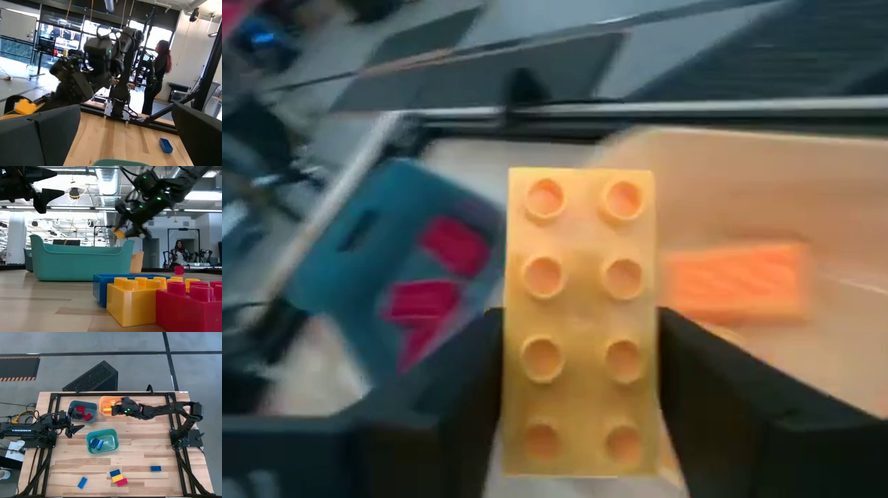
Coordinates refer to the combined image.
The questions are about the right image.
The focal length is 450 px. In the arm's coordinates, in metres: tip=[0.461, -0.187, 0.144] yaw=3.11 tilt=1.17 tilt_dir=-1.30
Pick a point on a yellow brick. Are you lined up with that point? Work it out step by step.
Yellow brick: at (579, 326)
Where the gripper would land if lowered vertically: (577, 327)
Offset right in the image ≈ 0.006 m
Offset up in the image ≈ -0.008 m
Image right, in the arm's axes = (cos(yaw), sin(yaw)) = (cos(3.11), sin(3.11)) = (-1.000, 0.032)
Image up, in the arm's axes = (-sin(yaw), cos(yaw)) = (-0.032, -1.000)
Move = offset right * image right + offset up * image up = 0.006 * (-1.000, 0.032) + (-0.008) * (-0.032, -1.000) = (-0.006, 0.008) m
New position = tip + move = (0.461, -0.187) + (-0.006, 0.008) = (0.455, -0.179) m
Length of the move = sqrt((-0.006)^2 + 0.008^2) = 0.010 m
Lined up (within 0.02 m)? 0.010 < 0.02, so yes
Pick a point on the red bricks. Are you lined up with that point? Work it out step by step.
Red bricks: at (422, 299)
Where the gripper would land if lowered vertically: (577, 327)
Offset right in the image ≈ -0.191 m
Offset up in the image ≈ 0.142 m
Image right, in the arm's axes = (cos(yaw), sin(yaw)) = (cos(3.11), sin(3.11)) = (-1.000, 0.032)
Image up, in the arm's axes = (-sin(yaw), cos(yaw)) = (-0.032, -1.000)
Move = offset right * image right + offset up * image up = -0.191 * (-1.000, 0.032) + 0.142 * (-0.032, -1.000) = (0.186, -0.148) m
New position = tip + move = (0.461, -0.187) + (0.186, -0.148) = (0.647, -0.335) m
Length of the move = sqrt(0.186^2 + (-0.148)^2) = 0.238 m
Lined up (within 0.02 m)? 0.238 >= 0.02, so no
